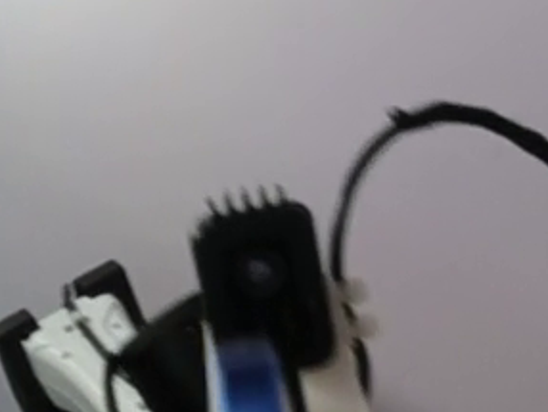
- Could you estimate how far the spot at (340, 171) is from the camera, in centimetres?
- The camera is 71 cm from the spot at (340, 171).
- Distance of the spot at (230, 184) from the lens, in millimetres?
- Depth: 728 mm.
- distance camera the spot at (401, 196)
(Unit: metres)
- About 0.71 m.
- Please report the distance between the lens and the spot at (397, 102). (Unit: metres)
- Depth: 0.70 m.
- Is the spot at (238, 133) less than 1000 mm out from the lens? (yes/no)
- yes
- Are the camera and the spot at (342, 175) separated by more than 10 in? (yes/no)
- yes
